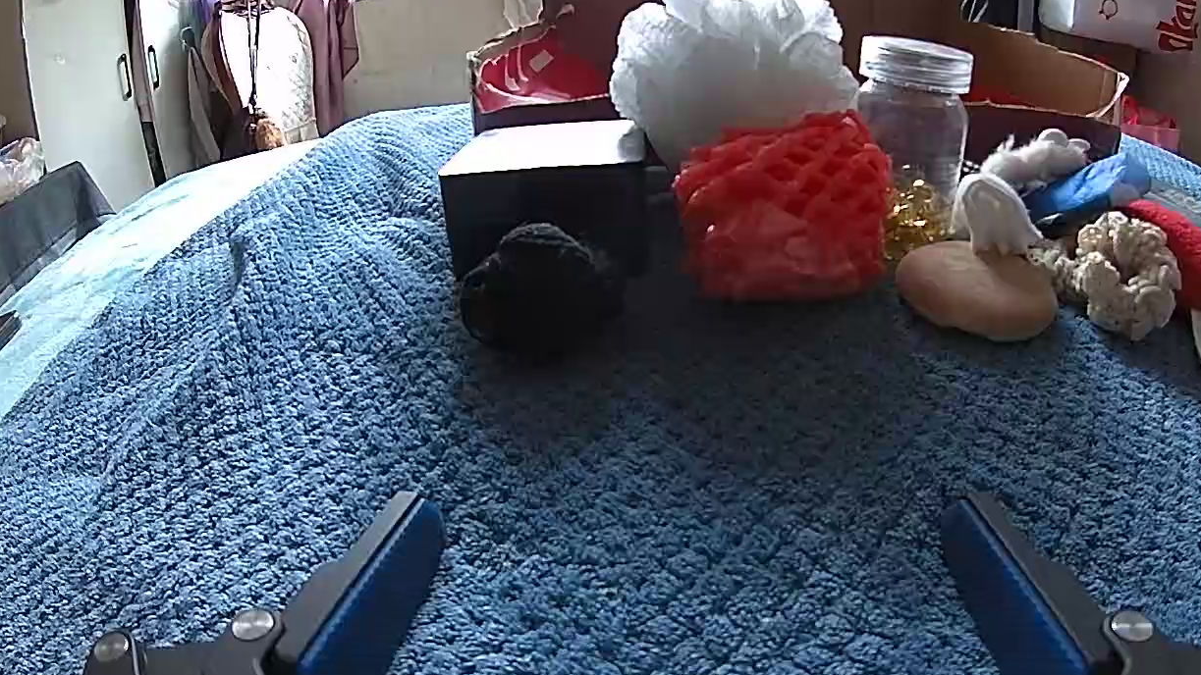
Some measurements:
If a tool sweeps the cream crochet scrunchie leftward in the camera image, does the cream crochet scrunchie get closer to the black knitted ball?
yes
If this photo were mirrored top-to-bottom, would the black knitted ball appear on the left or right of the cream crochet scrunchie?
left
